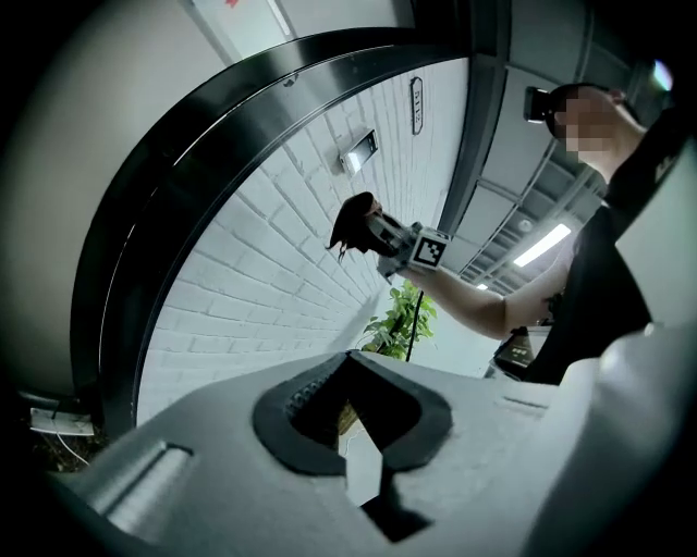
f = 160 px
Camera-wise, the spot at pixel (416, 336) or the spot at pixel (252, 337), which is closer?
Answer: spot at pixel (252, 337)
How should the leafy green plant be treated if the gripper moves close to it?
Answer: Move slowly around the plant and avoid pinching or tearing its leaves.
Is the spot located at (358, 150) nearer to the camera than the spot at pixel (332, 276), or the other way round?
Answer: spot located at (358, 150)
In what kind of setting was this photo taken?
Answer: An indoor space with white brick walls
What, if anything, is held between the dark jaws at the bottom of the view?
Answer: Nothing appears to be held
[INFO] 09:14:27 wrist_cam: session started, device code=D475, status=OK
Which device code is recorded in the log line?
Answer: The device code recorded in the log line is D475.
